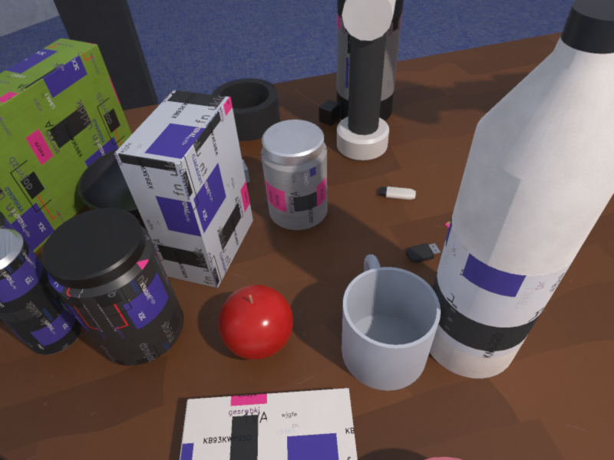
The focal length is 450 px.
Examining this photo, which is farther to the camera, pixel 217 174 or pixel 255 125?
pixel 255 125

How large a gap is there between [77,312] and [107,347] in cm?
5.5

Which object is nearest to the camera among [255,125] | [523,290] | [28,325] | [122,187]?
[523,290]

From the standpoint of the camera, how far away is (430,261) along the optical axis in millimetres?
514

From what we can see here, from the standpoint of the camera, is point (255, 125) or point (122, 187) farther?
point (255, 125)

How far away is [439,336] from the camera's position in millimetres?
407

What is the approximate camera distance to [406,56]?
250.3 centimetres

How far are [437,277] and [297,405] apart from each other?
161 millimetres

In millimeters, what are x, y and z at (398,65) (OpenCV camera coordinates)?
(167, -299, 827)

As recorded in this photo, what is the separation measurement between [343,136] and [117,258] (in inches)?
14.67

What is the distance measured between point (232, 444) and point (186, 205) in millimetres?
206

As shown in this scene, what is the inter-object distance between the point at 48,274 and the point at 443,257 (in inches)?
12.58

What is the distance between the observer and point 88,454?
1.269 ft

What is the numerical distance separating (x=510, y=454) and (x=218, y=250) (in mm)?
327

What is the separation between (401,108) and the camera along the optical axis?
2.396ft

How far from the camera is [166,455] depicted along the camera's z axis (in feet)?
1.258

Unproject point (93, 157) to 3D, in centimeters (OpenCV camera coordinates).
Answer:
(-27.9, -9.5, 59.4)

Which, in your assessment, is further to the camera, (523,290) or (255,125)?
(255,125)

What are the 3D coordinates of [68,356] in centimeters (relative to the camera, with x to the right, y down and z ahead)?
(-23.6, 12.5, 45.1)

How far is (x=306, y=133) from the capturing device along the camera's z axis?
495 mm

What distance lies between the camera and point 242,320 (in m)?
0.400

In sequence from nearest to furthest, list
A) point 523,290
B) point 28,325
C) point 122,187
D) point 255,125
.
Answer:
point 523,290 → point 28,325 → point 122,187 → point 255,125

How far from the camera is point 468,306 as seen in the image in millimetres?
352
